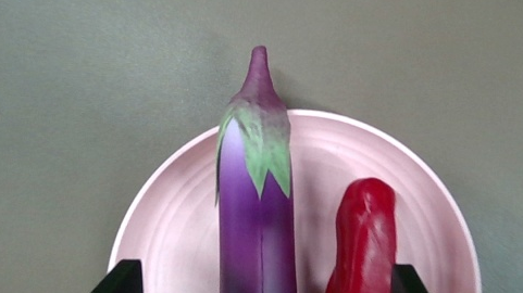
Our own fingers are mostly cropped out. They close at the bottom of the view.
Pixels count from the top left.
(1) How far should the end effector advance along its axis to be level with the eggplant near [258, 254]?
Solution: Something like 2.1 cm.
